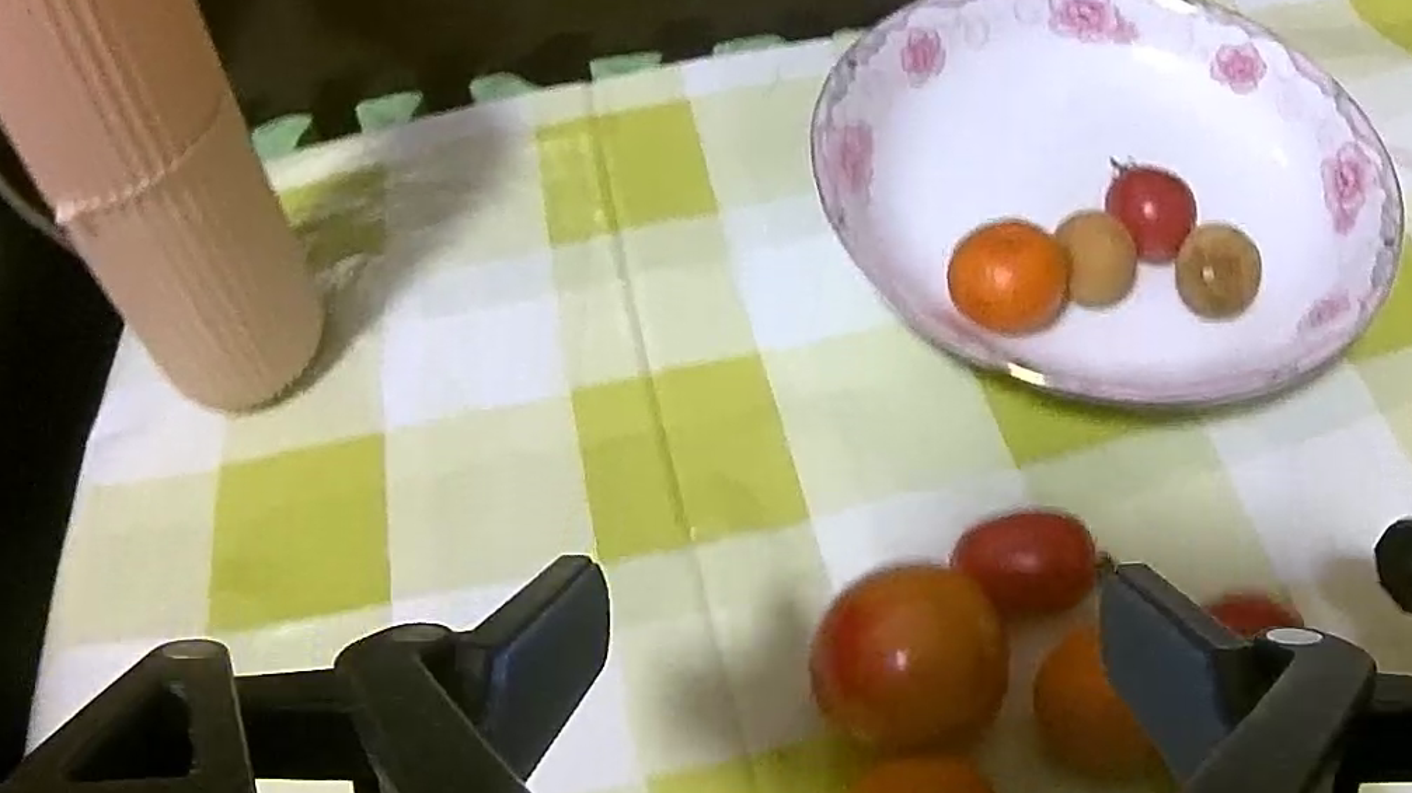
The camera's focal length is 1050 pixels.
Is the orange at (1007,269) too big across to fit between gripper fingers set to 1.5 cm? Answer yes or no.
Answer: Yes.
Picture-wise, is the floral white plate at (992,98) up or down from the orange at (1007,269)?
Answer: Up.
